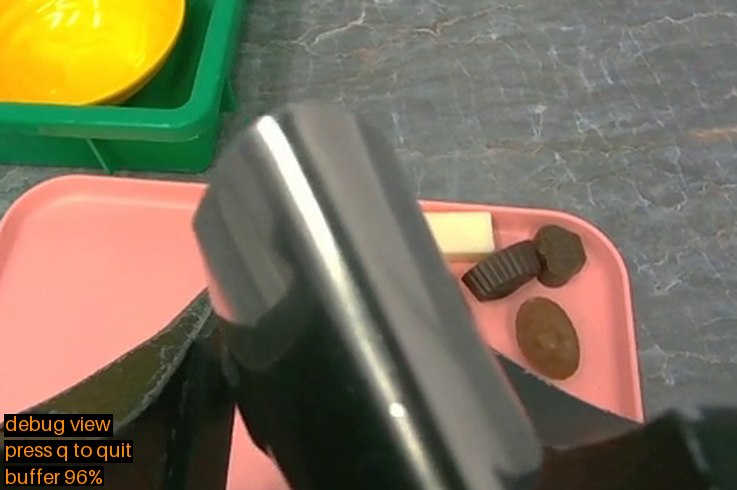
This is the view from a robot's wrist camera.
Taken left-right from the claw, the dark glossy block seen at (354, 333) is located 5 millimetres right.
